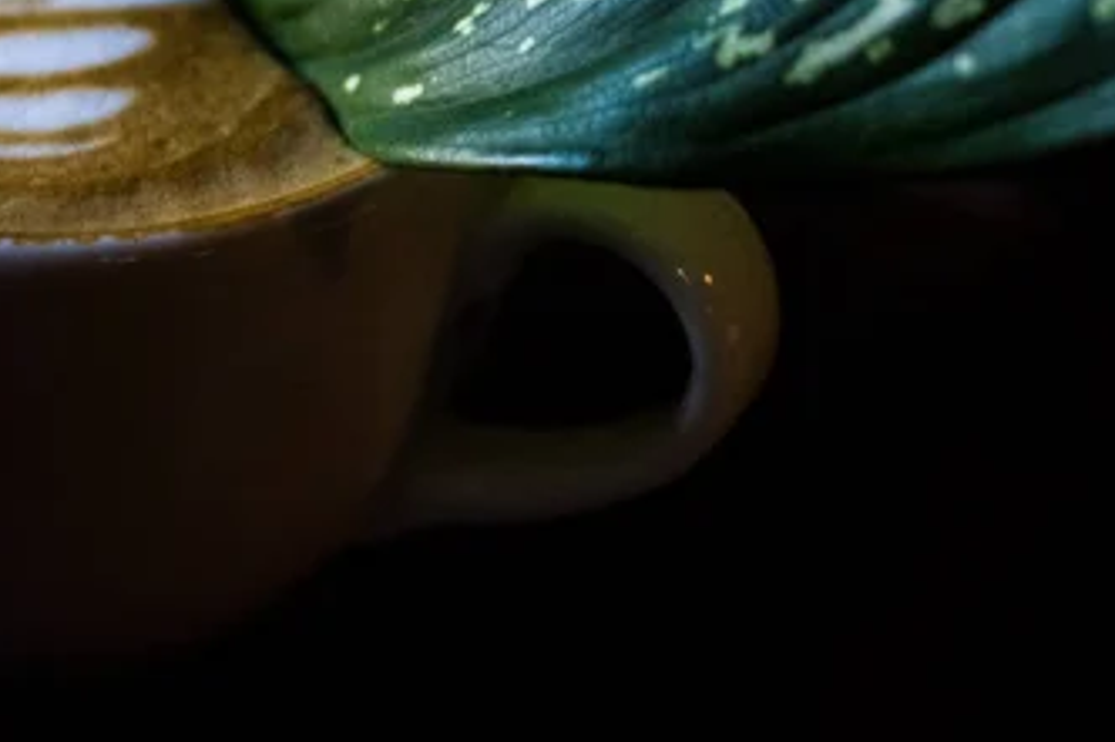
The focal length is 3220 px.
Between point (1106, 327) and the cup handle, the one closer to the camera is the cup handle.
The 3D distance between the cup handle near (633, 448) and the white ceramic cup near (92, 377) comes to 60 millimetres.
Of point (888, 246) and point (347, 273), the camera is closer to point (347, 273).
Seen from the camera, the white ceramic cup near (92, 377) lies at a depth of 294 millimetres.
